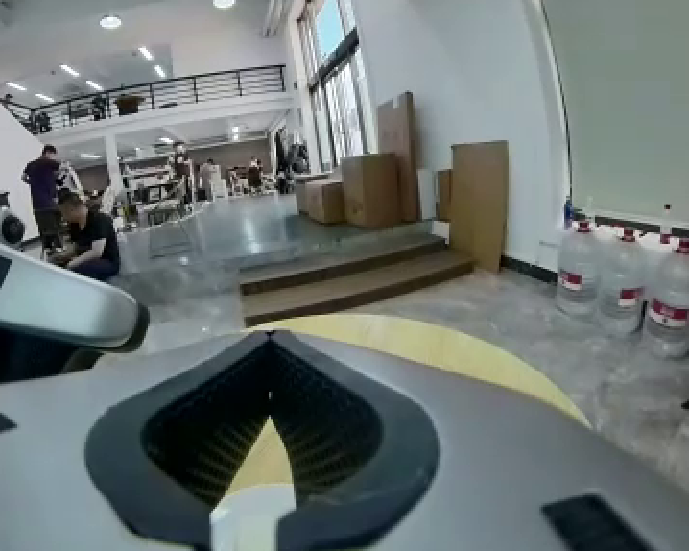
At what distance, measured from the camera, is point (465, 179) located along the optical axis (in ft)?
7.627

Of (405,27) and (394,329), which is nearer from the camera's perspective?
(394,329)

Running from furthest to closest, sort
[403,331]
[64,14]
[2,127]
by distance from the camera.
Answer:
1. [2,127]
2. [64,14]
3. [403,331]

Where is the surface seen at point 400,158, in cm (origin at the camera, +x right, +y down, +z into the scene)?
(57.4, -109.6, 269.3)

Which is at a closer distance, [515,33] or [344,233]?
[515,33]

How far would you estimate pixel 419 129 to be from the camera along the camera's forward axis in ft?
8.766

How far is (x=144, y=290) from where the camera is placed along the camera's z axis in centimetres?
212.9

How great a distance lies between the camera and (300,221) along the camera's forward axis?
3.298m

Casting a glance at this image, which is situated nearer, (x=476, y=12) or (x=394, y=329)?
(x=394, y=329)

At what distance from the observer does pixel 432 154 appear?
2638 mm

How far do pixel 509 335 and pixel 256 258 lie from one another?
1874mm

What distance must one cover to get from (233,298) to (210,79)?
12.174ft

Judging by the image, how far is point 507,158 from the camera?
75.90 inches

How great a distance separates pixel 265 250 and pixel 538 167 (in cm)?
214.4

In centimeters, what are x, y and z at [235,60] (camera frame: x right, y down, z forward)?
(-163.9, -340.4, 355.6)

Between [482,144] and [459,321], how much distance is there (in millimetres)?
1318

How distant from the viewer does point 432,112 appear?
95.24 inches

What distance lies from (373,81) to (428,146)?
1.240m

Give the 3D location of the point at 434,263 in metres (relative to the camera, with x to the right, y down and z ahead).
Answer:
(0.711, -0.075, 2.360)

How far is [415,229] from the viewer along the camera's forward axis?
2740 mm

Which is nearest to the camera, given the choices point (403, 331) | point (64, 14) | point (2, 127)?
point (403, 331)

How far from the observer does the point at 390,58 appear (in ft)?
8.576

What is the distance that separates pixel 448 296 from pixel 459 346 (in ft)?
5.564
